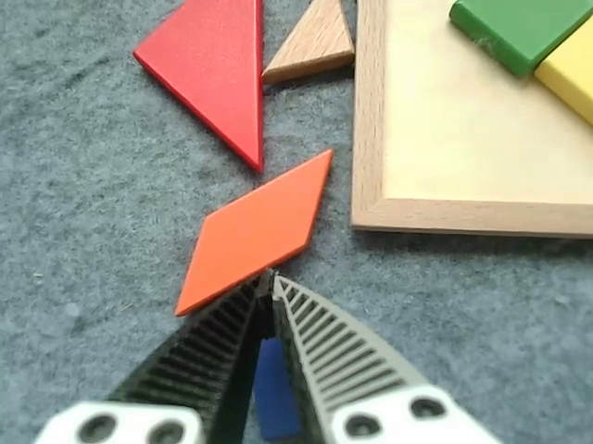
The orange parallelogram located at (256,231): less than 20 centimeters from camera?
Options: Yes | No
Yes
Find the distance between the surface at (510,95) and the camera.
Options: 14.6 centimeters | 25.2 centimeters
14.6 centimeters
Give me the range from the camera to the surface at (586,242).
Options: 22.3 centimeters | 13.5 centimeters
13.5 centimeters
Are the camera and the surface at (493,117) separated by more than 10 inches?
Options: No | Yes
No
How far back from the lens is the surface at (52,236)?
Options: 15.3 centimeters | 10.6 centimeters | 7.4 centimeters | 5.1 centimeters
15.3 centimeters
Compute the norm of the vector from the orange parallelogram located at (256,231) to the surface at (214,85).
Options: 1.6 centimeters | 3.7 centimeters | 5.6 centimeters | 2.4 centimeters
5.6 centimeters
